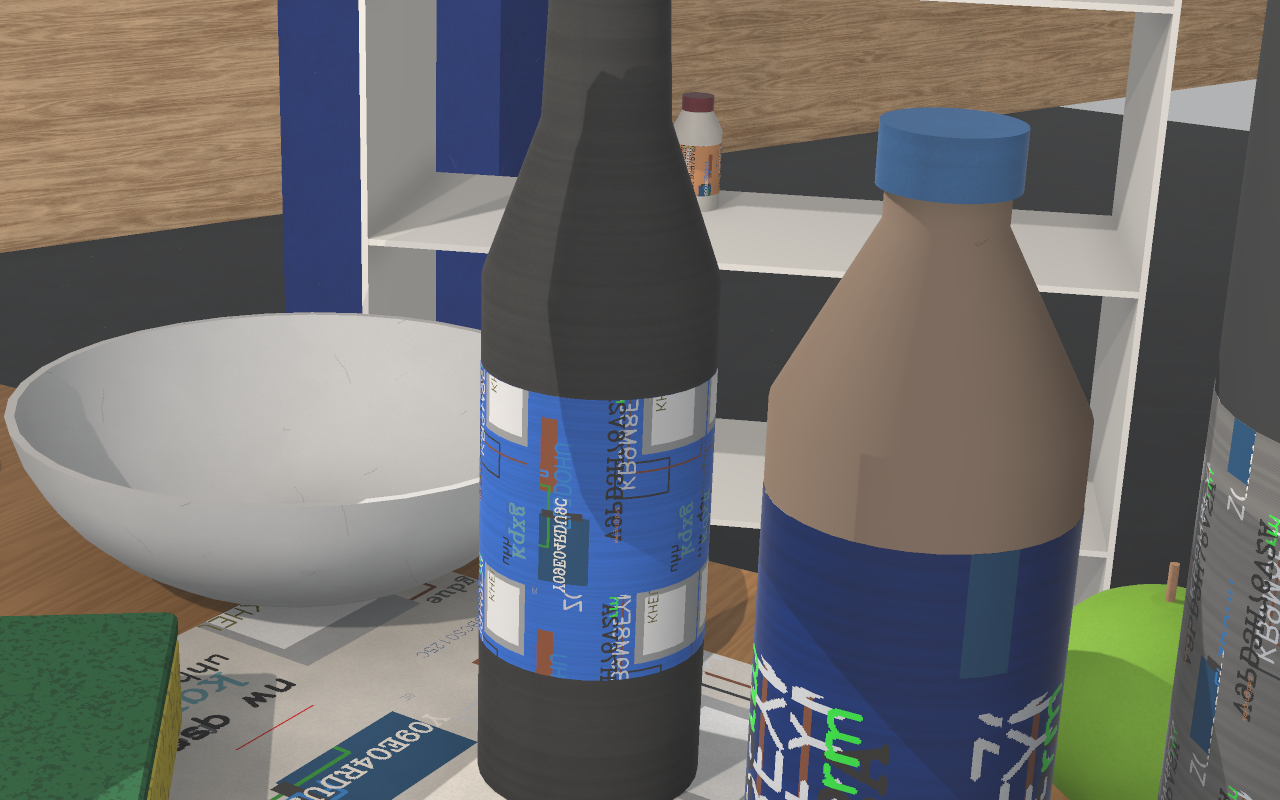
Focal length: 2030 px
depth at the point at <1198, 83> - 522 cm.
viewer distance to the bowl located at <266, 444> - 73 cm.
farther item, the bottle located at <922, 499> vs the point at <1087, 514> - The point at <1087, 514>.
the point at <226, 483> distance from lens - 71 cm.
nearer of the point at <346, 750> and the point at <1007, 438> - The point at <1007, 438>.
